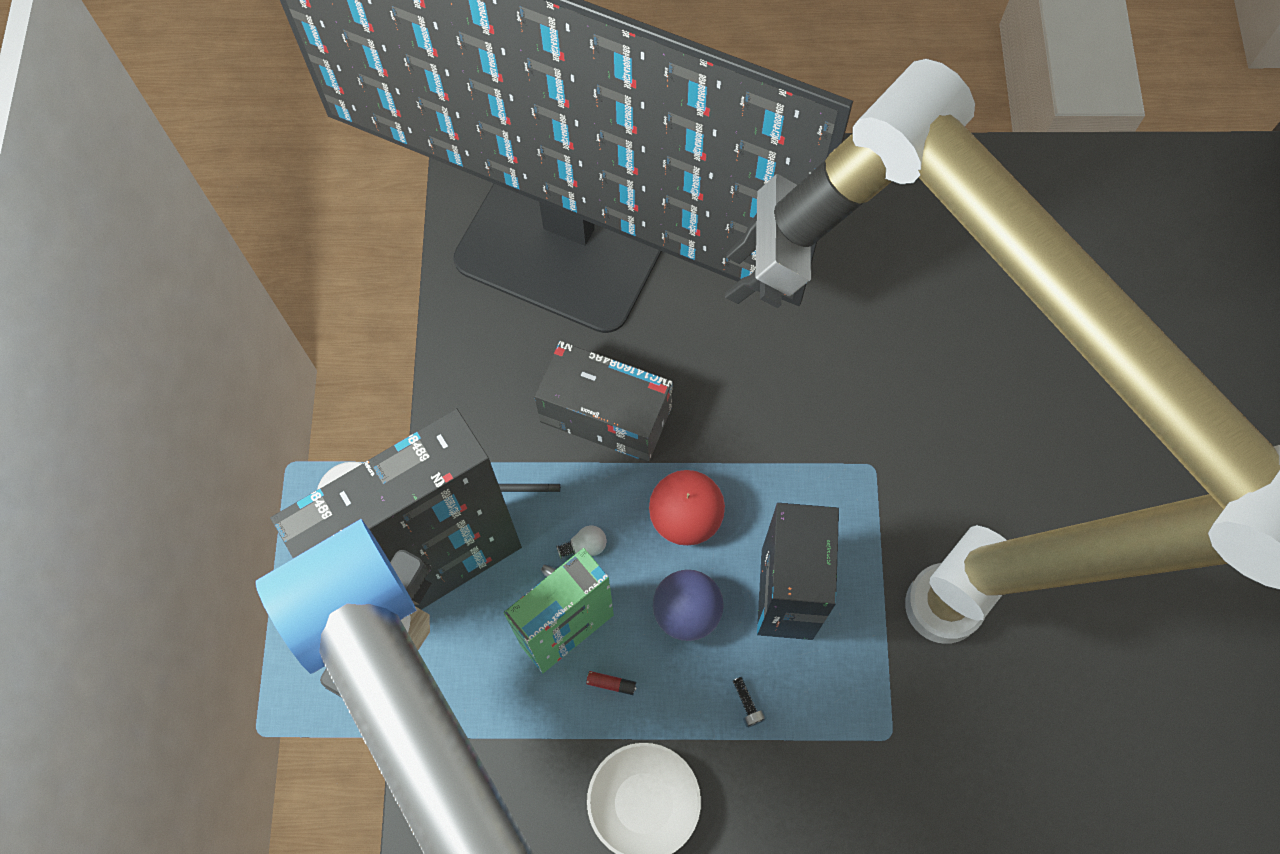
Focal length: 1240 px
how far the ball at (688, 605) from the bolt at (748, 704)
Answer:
Around 12 cm
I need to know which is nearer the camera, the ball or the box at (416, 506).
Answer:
The box
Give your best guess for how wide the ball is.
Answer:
Around 7 cm
